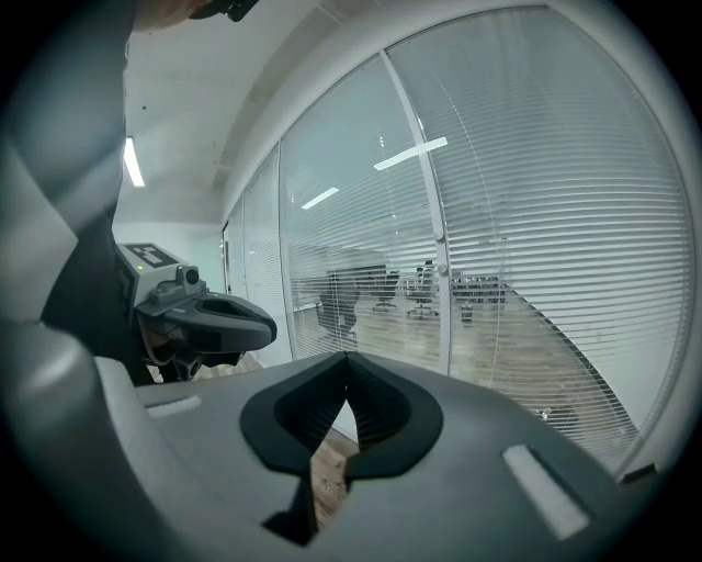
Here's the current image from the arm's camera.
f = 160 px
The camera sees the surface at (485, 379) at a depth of 30.6 centimetres.
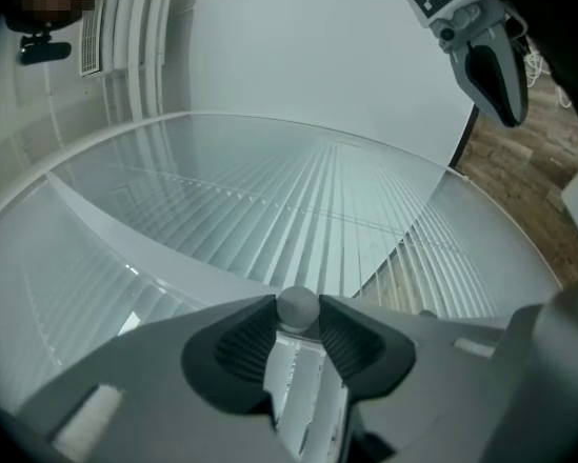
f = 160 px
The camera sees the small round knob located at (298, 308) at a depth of 10.9 centimetres.
